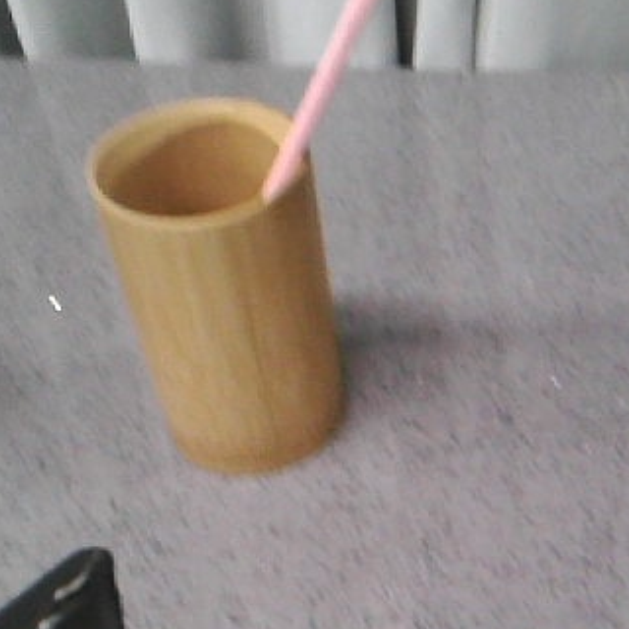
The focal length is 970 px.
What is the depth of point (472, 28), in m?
0.66
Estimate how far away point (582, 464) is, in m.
0.40
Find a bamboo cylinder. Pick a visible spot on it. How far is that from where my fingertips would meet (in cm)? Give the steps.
Where the fingertips would meet: at (446, 610), depth ≈ 11.7 cm
Bamboo cylinder: at (221, 268), depth ≈ 32.5 cm
Forward = object depth - fingertip depth = 32.5 - 11.7 = 20.8 cm
Right of the fingertips ≈ -7.1 cm
Down from the fingertips ≈ -5.8 cm
Distance = √(forward² + right² + down²) = √(20.8² + (-7.1)² + (-5.8)²) = 22.7 cm
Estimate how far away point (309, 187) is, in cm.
34.1
